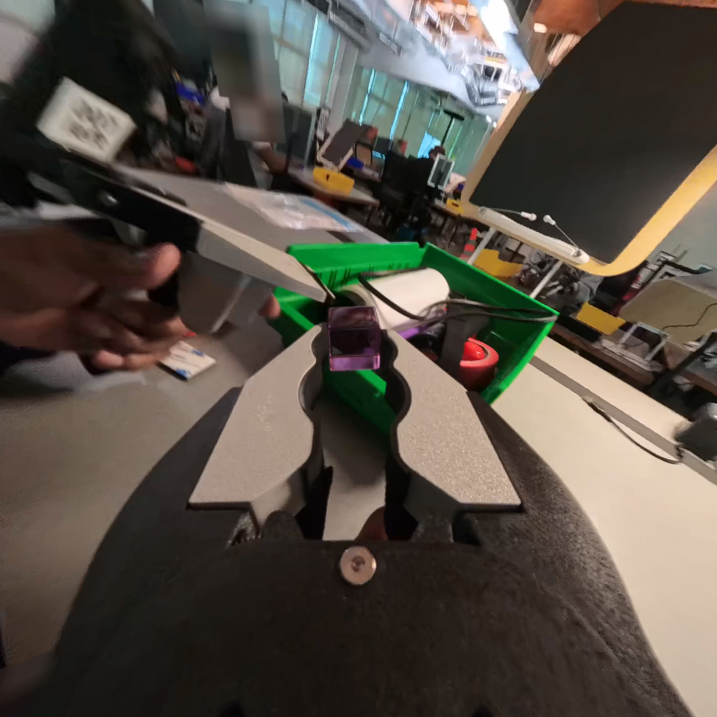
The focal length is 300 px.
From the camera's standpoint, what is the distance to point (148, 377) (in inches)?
9.15

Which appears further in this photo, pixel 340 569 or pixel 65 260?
pixel 65 260

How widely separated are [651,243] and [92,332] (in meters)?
0.684

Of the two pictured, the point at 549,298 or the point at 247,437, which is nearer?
the point at 247,437

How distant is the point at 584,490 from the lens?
294 mm

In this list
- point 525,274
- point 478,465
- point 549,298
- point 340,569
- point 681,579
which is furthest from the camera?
point 525,274

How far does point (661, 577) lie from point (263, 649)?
35.5 cm

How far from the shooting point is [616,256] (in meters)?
0.481

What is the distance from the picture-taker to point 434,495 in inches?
2.63

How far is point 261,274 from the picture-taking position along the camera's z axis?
14.9 centimetres

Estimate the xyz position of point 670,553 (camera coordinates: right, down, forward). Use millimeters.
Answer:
(276, 173, 267)

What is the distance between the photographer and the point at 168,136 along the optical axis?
125.73 inches

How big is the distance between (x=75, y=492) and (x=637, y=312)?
6.373 feet

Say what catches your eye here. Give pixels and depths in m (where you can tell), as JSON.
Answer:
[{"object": "grey table", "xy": [116, 446], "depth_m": 0.186}, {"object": "green bin", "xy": [516, 349]}, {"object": "small white packet", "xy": [188, 360], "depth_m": 0.256}, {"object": "clear purple cube", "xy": [354, 338]}]

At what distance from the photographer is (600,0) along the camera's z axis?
3.076m

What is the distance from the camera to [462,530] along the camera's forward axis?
6.4 centimetres

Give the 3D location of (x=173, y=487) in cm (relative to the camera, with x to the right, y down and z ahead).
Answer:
(-4.1, 2.8, 6.6)

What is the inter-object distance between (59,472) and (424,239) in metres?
4.739
